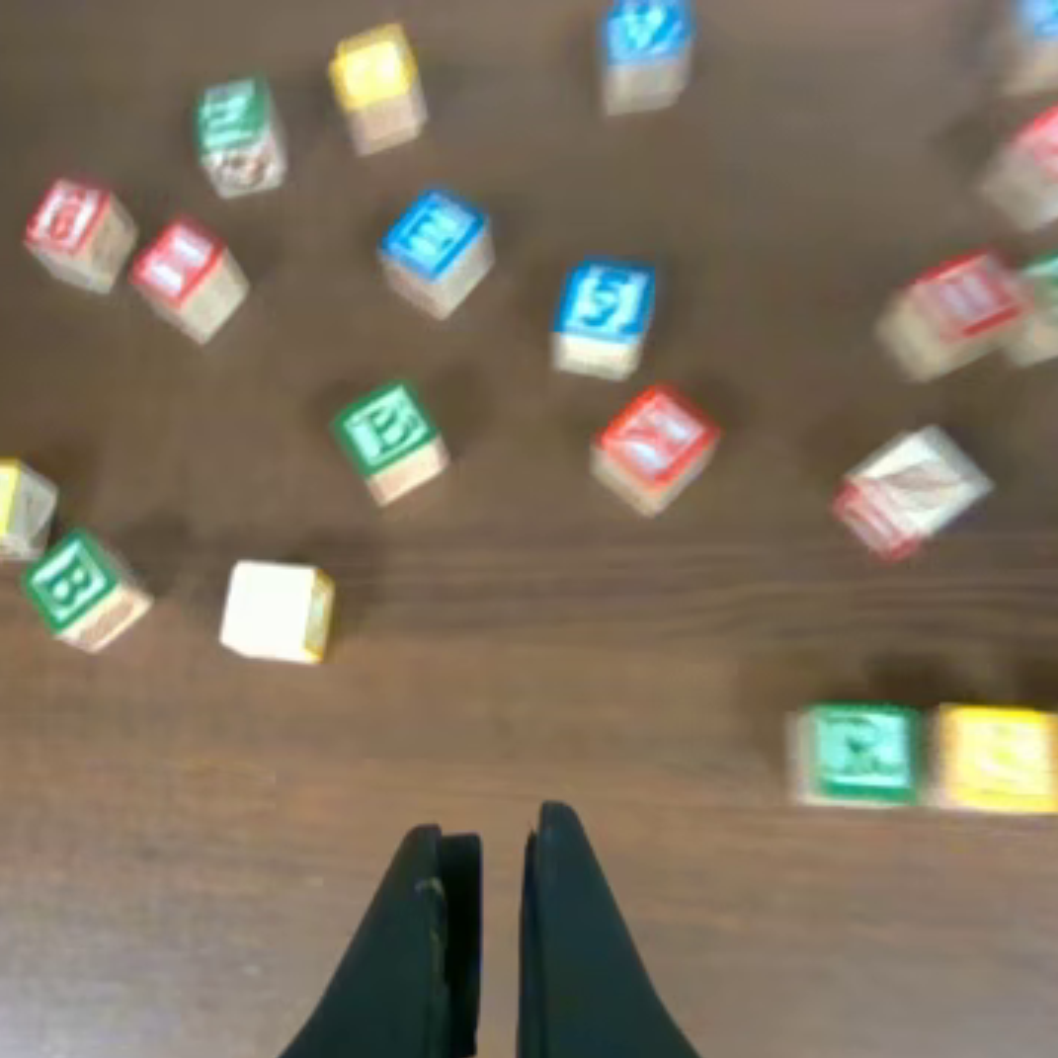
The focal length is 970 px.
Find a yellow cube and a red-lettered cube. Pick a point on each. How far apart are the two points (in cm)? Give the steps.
Yellow cube: at (1003, 774), depth ≈ 29.5 cm
Red-lettered cube: at (653, 448), depth ≈ 34.6 cm
Gap across the image ≈ 14.4 cm
Depth gap = 34.6 - 29.5 = 5.1 cm
Distance = sqrt(gap across the image^2 + depth gap^2) = sqrt(14.4^2 + 5.1^2) = 15.3 cm
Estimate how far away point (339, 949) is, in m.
0.333
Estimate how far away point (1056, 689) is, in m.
0.330
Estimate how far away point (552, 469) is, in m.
0.379
